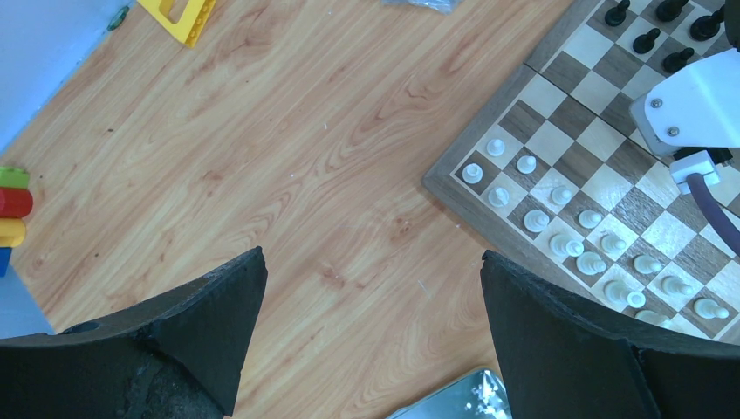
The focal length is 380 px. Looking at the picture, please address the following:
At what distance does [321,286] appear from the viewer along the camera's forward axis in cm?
39.8

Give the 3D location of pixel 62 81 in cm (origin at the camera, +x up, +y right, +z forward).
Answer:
(17.0, -40.7, 48.3)

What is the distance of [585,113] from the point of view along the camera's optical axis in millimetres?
329

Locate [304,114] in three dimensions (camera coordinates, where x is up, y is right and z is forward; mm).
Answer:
(107, -79, 411)

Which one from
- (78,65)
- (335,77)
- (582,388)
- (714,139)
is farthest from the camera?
(78,65)

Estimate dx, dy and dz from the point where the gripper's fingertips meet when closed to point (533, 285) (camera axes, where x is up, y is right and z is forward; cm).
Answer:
(-0.3, 4.5, -4.4)

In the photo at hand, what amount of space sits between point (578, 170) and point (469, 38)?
16.9 cm

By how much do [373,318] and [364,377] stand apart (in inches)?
2.42

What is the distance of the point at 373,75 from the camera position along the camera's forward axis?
397 millimetres

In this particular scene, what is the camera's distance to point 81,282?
46.2cm

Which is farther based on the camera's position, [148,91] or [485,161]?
[148,91]

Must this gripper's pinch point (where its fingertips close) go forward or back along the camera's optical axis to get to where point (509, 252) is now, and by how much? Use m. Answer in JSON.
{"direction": "forward", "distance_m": 0.187}

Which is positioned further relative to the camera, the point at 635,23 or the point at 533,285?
the point at 635,23

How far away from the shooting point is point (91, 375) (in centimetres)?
5.6

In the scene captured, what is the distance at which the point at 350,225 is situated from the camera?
395 millimetres

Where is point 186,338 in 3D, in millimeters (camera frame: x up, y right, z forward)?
(-28, -43, 85)

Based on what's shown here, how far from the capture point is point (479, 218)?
1.127 ft

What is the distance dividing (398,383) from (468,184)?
20.9 centimetres

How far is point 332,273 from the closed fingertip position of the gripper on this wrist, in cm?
25.5

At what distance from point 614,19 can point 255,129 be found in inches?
14.35

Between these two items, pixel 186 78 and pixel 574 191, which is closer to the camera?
pixel 574 191

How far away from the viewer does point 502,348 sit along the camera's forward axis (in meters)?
0.125

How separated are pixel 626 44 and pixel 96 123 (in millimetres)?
589

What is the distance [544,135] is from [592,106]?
0.047 meters

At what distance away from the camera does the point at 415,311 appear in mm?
376

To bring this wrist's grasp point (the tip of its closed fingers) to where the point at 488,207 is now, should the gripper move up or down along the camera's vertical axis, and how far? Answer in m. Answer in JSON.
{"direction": "up", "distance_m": 0.023}

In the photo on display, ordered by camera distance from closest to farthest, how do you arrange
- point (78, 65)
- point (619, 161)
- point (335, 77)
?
point (619, 161), point (335, 77), point (78, 65)
